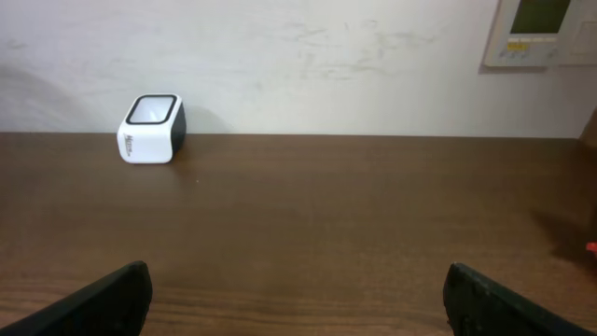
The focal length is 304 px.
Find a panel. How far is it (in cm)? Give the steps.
Pixel: (536, 27)
Endpoints: (515, 16), (563, 16)
Size in pixels = 563 − 515 = 48 px
Real size ≈ 8.1 cm
Distance = focal length × real size ÷ size in pixels = 304 × 8.1 ÷ 48 = 51.3 cm
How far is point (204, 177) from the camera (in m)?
0.482
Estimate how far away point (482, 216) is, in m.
0.396
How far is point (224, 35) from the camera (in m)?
0.557
